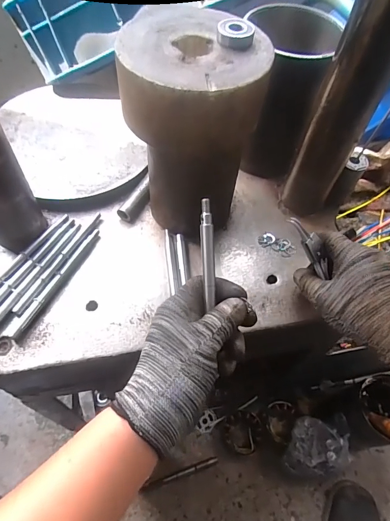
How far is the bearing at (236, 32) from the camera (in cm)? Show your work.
Edge pixels: (216, 34), (254, 34)
Actual size ~ 3.5 cm
Size in the image = 254 - 216 = 38 px
Focal length ~ 350 px
Distance = focal length * actual size / size in the image = 350 * 3.5 / 38 = 32.2 cm
